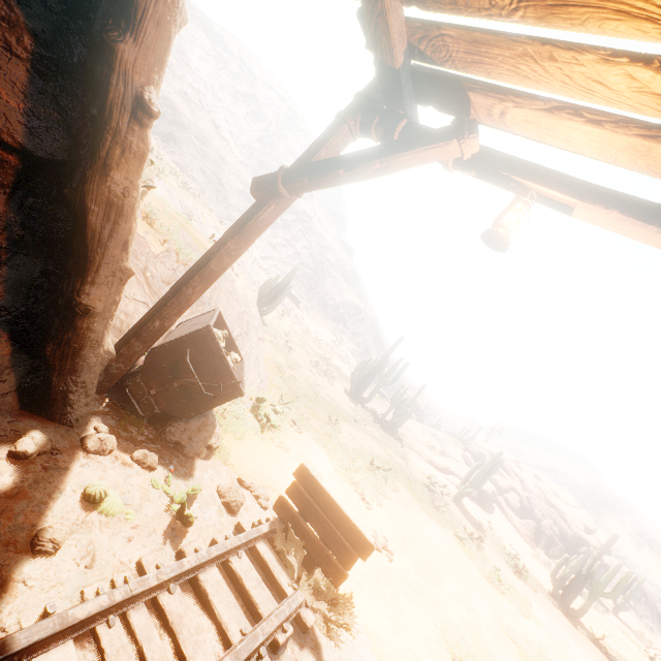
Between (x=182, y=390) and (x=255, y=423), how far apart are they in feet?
10.6

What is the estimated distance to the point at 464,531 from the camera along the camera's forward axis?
516 inches

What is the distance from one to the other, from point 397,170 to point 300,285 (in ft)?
158

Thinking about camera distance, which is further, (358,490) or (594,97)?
(358,490)

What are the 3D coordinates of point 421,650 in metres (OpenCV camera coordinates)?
(1.31, 4.60, 4.75)

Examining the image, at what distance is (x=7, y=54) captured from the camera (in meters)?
1.79

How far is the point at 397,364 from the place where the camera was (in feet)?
75.9

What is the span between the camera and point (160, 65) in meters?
2.09

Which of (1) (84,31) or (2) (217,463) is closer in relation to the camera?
(1) (84,31)

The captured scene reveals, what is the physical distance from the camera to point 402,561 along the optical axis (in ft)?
22.5

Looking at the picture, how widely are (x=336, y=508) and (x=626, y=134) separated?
4036 mm

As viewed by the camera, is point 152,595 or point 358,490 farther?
point 358,490

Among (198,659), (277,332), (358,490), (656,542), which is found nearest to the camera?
(198,659)

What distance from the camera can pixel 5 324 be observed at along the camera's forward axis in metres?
2.51

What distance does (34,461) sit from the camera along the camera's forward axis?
246 centimetres

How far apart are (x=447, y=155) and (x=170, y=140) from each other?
50280 mm

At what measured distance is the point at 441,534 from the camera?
10.6m

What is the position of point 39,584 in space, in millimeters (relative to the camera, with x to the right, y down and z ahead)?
(-1722, 1502, 1958)

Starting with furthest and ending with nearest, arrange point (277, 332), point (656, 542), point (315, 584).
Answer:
point (656, 542) > point (277, 332) > point (315, 584)

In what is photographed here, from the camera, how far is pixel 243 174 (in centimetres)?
5631

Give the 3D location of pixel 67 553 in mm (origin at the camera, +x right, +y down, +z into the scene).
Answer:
(-1740, 1473, 2188)

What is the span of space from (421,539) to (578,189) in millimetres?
9282

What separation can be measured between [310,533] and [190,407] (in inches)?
80.5
